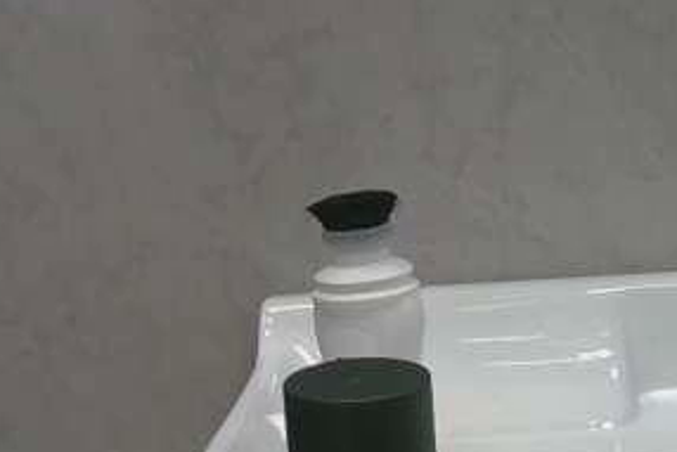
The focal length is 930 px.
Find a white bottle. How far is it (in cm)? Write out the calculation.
Pixel: (365, 294)
Endpoints: (317, 279), (414, 274)
Span in pixels = sqrt((414 - 317)^2 + (279 - 274)^2) = 97 px
Physical span: about 3.5 cm
Distance = focal length * physical span / span in pixels = 930 * 3.5 / 97 = 33.6 cm
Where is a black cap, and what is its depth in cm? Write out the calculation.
Pixel: (360, 438)
Endpoints: (287, 441), (433, 430)
Span in pixels = sqrt((433 - 287)^2 + (441 - 430)^2) = 146 px
Physical span: about 3.1 cm
Distance = focal length * physical span / span in pixels = 930 * 3.1 / 146 = 19.7 cm
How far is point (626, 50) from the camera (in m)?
0.532
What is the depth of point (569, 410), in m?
0.515
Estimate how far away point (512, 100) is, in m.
0.538
